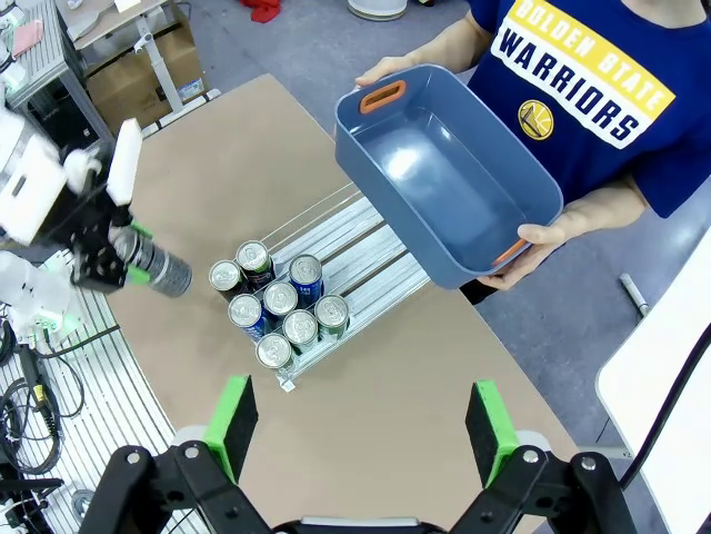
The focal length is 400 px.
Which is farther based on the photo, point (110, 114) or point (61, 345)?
point (110, 114)

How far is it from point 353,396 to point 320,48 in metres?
2.103

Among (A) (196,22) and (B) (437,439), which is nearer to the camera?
(B) (437,439)

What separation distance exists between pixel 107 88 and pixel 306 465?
76.02 inches

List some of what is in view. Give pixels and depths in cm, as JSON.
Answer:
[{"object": "dispenser", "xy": [359, 238], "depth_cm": 78.5}, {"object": "bin", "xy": [446, 179], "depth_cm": 56.2}]

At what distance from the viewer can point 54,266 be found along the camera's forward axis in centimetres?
85.3

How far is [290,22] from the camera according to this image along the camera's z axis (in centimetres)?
216.3

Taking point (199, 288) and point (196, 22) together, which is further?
point (196, 22)

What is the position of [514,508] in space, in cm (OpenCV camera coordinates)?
(3.6, 5.3, 7.5)

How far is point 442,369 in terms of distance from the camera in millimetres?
712

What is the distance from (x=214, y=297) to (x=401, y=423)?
419 millimetres

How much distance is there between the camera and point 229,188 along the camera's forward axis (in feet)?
2.667

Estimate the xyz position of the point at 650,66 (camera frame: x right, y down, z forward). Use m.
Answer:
(0.360, -0.256, 0.343)

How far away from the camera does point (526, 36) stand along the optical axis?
1.507 ft

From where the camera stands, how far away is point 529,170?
488 mm

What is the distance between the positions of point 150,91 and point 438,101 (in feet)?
5.790

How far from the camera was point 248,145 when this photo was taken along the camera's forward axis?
85.2 cm

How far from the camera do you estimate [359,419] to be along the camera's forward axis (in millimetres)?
676
